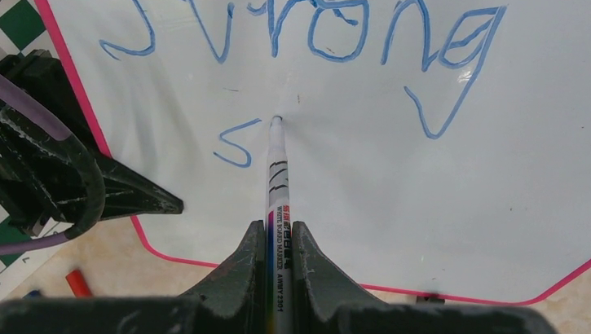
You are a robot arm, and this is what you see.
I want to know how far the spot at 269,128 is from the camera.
Estimated at 19.6 centimetres.
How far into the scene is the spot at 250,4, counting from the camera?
Looks like 14.9 centimetres.
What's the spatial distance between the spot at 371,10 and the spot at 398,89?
Just about 4.1 centimetres.
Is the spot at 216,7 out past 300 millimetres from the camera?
No
